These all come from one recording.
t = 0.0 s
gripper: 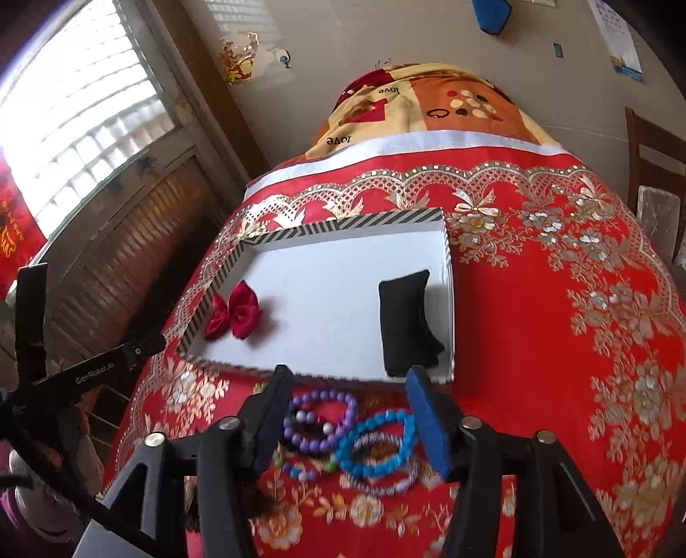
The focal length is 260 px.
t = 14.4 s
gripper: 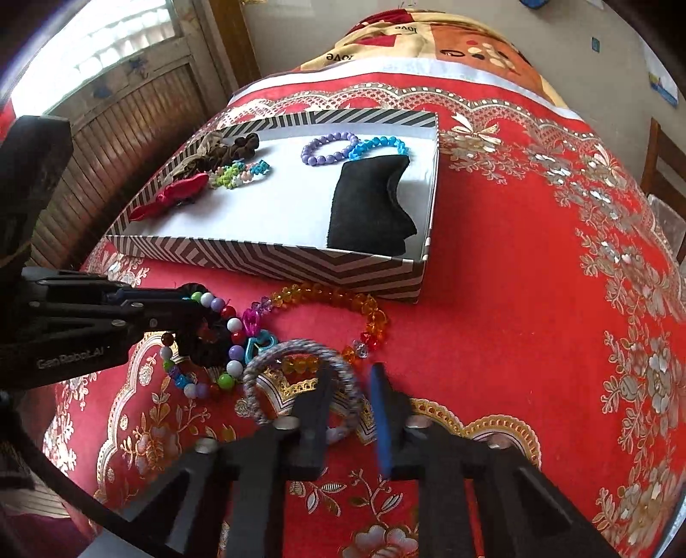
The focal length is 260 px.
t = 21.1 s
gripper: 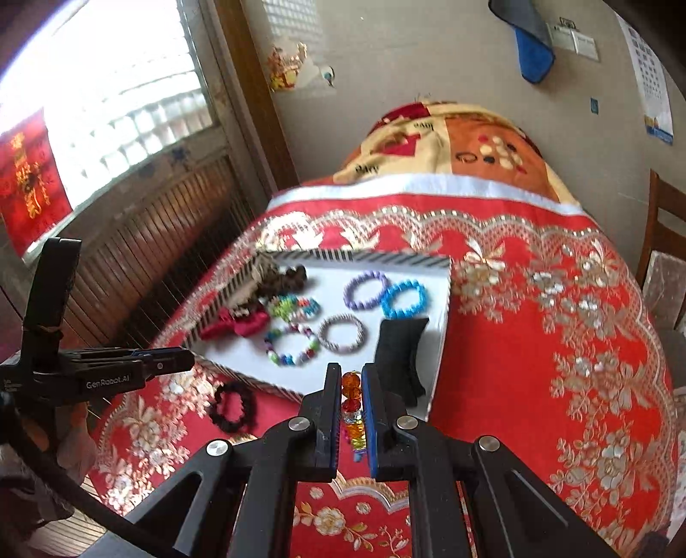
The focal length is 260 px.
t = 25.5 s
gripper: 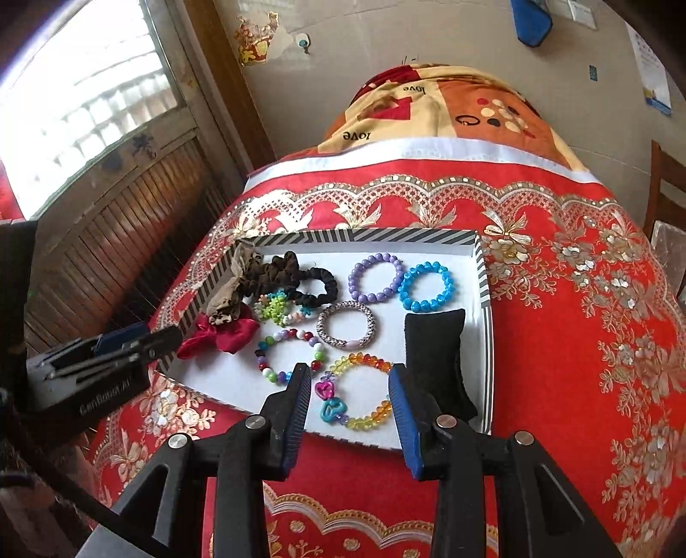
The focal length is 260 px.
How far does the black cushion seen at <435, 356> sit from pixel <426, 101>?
Approximately 52.6 centimeters

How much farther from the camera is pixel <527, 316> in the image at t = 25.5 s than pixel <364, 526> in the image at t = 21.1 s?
5.2 centimeters

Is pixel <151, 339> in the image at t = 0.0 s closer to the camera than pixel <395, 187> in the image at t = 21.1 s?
Yes

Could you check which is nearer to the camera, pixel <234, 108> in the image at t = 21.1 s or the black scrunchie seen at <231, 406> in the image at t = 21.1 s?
The black scrunchie seen at <231, 406> in the image at t = 21.1 s

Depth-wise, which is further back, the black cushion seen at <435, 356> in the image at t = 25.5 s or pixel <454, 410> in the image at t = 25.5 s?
The black cushion seen at <435, 356> in the image at t = 25.5 s

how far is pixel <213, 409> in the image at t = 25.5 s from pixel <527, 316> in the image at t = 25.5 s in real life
Approximately 33.5 centimeters

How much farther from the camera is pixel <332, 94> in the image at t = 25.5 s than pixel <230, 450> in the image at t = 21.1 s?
50.8 centimeters

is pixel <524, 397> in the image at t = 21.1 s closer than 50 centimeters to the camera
Yes

